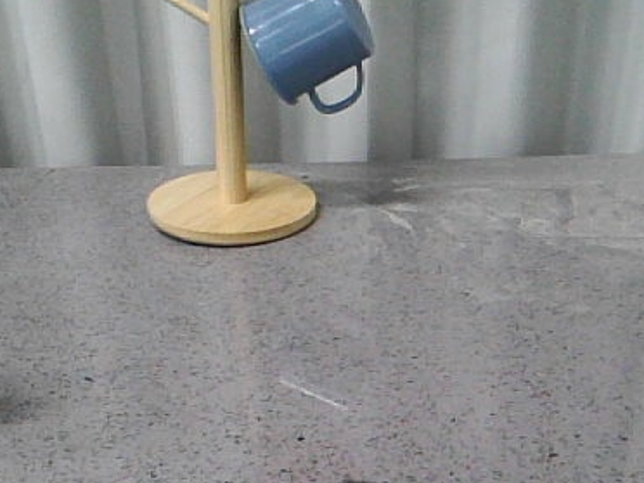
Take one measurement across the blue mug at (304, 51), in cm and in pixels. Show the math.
Physical span ≈ 7.7 cm
Edges: (265, 71), (365, 20)
Span in pixels = √((365 - 265)² + (71 - 20)²) = 112 px
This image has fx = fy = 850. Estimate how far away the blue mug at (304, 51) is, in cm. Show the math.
Depth = focal length · physical span / span in pixels = 850 · 7.7 / 112 = 58.4 cm
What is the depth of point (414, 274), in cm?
55.1
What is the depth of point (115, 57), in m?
0.735
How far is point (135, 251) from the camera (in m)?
0.589
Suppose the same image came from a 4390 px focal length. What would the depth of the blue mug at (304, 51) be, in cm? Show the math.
Depth = focal length · physical span / span in pixels = 4390 · 7.7 / 112 = 301.8 cm
